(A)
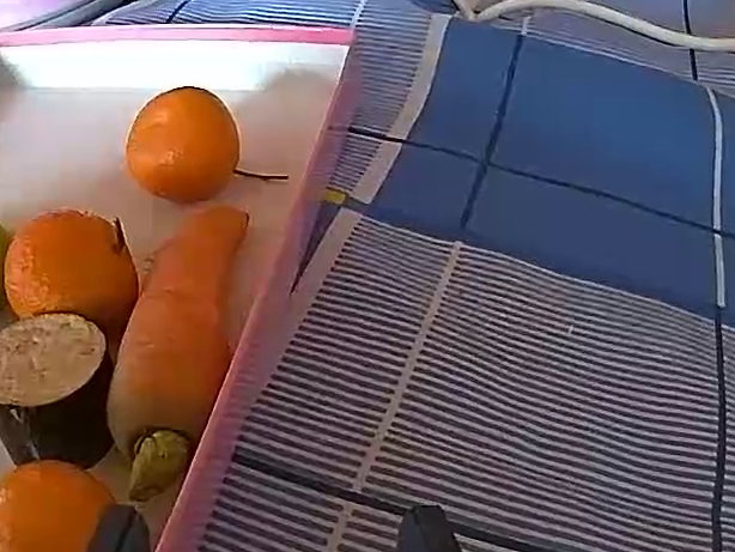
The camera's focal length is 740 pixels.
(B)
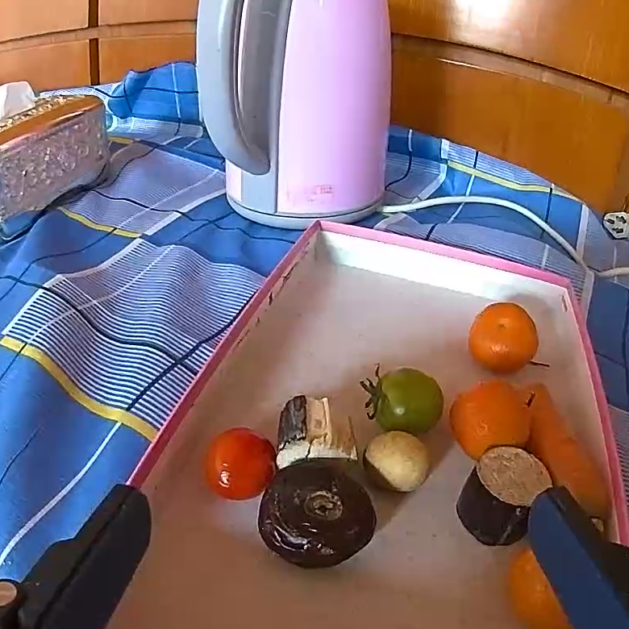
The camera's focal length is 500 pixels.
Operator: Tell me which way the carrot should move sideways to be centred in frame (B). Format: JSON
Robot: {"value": "left"}
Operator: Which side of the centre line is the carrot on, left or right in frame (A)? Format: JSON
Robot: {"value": "left"}
